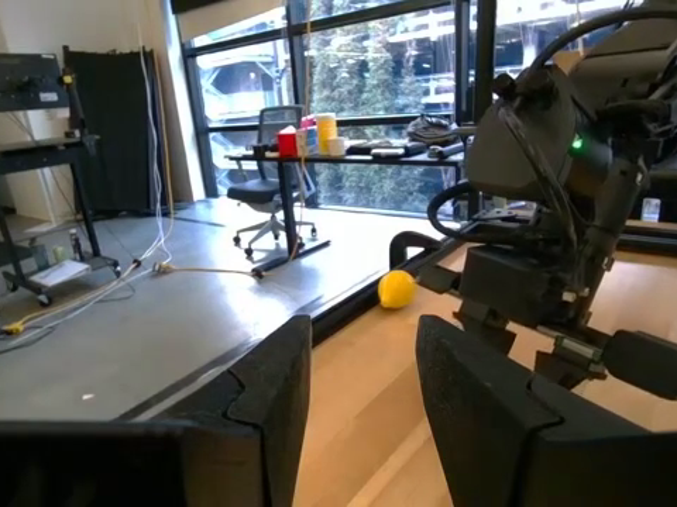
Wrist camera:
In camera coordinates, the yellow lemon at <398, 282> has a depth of 52.5 cm.
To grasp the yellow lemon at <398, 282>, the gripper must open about 4.2 cm.
